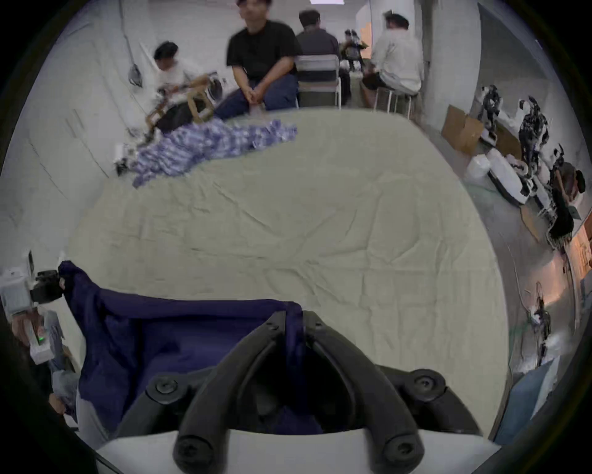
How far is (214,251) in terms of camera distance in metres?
0.288

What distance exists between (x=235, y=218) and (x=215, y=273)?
0.114 meters

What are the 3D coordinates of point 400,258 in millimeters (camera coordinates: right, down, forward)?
(162, 33, 240)

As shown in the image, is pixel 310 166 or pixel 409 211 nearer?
pixel 409 211

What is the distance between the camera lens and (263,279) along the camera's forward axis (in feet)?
0.821

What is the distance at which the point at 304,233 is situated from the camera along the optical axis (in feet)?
0.939

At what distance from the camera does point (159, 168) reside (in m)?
0.503

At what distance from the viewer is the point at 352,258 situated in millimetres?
252

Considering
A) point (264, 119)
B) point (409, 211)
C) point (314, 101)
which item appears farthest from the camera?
point (314, 101)

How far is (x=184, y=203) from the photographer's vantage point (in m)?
0.377

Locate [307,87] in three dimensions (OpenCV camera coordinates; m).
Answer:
(0.099, -1.324, 1.174)

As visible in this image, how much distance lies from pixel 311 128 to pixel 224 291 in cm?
54.6

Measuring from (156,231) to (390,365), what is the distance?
522mm

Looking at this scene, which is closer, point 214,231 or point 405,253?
point 405,253

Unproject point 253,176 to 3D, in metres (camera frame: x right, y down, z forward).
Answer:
(-0.101, -0.145, 0.390)

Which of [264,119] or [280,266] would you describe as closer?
[280,266]

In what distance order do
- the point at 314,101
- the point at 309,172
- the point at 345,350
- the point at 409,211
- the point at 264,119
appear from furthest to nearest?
the point at 314,101, the point at 264,119, the point at 309,172, the point at 409,211, the point at 345,350

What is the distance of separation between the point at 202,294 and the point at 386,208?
0.353 m

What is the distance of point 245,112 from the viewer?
0.914 metres

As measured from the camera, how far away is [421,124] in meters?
1.623

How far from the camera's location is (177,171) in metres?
0.471

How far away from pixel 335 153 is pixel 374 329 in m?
0.399

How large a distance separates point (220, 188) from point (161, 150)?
1.768ft
